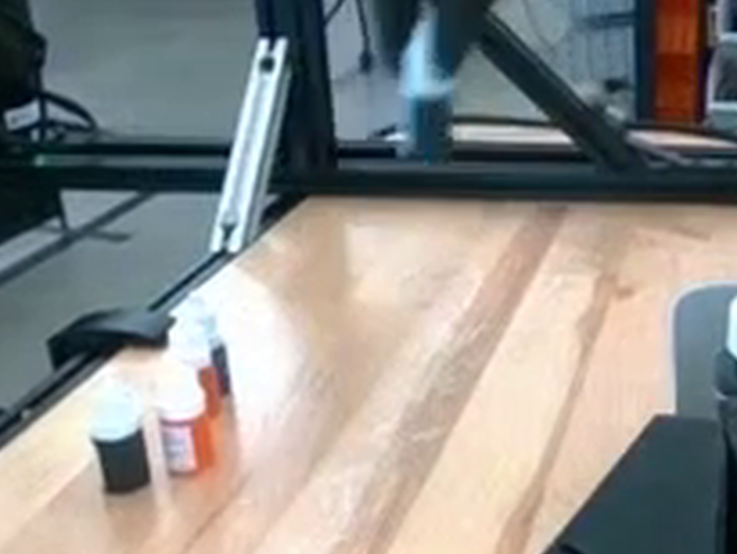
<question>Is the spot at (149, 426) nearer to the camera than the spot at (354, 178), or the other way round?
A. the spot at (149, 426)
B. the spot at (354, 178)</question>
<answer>A.</answer>
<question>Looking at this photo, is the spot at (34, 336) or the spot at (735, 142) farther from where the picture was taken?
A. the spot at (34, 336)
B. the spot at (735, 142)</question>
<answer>A.</answer>
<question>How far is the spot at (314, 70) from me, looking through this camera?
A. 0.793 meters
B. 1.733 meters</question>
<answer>A.</answer>
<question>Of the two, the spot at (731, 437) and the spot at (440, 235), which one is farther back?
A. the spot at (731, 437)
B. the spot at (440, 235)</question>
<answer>B.</answer>
